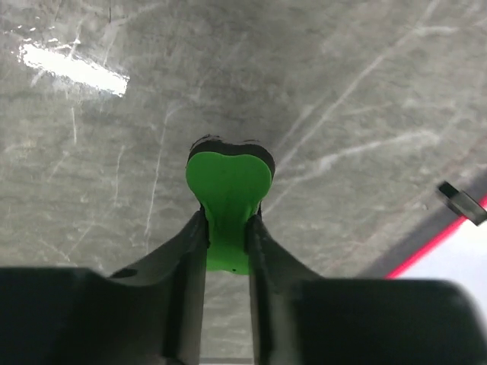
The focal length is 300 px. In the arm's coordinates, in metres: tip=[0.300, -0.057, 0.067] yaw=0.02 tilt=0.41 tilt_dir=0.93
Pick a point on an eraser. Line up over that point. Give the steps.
Eraser: pixel (229, 183)
Spot straight below the gripper: (230, 219)
Error right in the picture ≈ -0.003 m
Error up in the picture ≈ 0.030 m
Picture right, in the arm's axes = (cos(yaw), sin(yaw)) = (cos(0.02), sin(0.02)) = (1.000, 0.020)
Picture up, in the arm's axes = (-sin(yaw), cos(yaw)) = (-0.020, 1.000)
Move = error right · picture right + error up · picture up = -0.003 · (1.000, 0.020) + 0.030 · (-0.020, 1.000) = (-0.004, 0.030) m
Target = tip + move = (0.300, -0.057) + (-0.004, 0.030) = (0.296, -0.027) m
Length of the move = √((-0.004)² + 0.030²) = 0.030 m
Lined up to begin with (within 0.02 m)? 0.030 ≥ 0.02, so no
